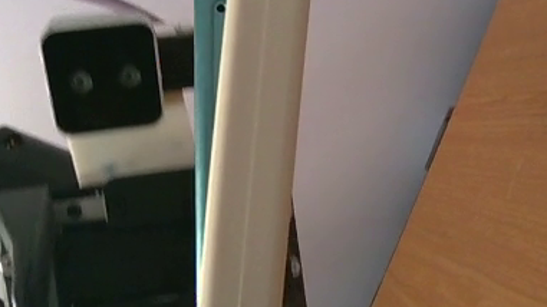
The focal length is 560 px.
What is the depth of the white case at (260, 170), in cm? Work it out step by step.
Real size: about 1.1 cm
Edges: (212, 166), (292, 173)
Size in the image = sqrt((292 - 212)^2 + (173 - 166)^2) = 80 px
Depth = focal length * real size / size in the image = 560 * 1.1 / 80 = 7.7 cm
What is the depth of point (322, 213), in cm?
74.1
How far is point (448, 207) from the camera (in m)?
0.585
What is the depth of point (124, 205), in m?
0.212
